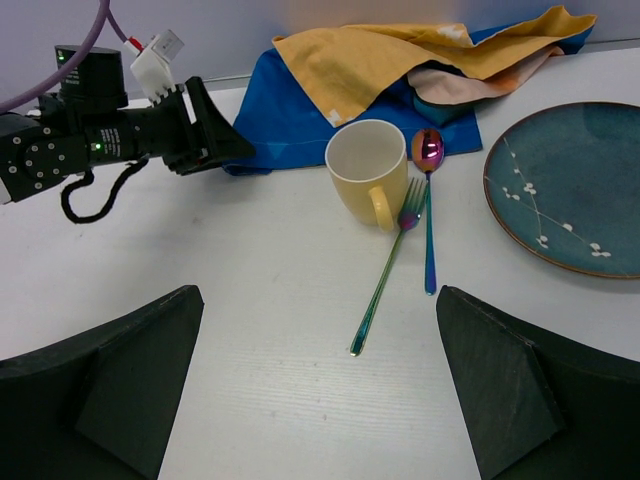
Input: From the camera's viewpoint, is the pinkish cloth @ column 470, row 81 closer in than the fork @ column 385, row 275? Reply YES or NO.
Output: NO
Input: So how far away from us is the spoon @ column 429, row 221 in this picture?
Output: 44.3 centimeters
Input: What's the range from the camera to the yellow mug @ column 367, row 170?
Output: 44.0 centimeters
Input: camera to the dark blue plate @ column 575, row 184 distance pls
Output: 41.0 centimeters
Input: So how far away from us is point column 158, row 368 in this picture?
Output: 11.1 centimeters
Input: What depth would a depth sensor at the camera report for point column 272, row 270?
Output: 46.5 centimeters
